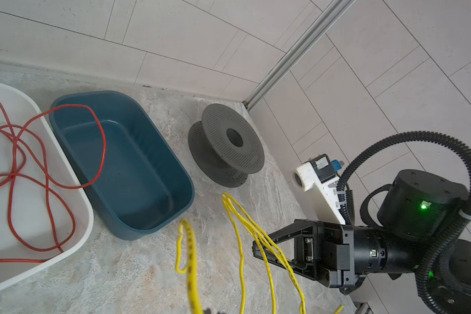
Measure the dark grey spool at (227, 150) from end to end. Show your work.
Real size: about 16.6 cm
Endpoints: (201, 116), (247, 175)
Apparent size = sqrt((247 - 201)^2 + (175 - 116)^2) = 75 px
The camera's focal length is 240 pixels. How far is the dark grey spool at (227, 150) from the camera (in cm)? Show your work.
Distance = focal length * real size / apparent size = 240 * 16.6 / 75 = 53.1 cm
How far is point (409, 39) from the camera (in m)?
0.587
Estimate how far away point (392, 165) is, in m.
0.643
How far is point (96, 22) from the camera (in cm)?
44.4
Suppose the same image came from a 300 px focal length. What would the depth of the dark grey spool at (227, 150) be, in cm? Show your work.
Distance = focal length * real size / apparent size = 300 * 16.6 / 75 = 66.4 cm
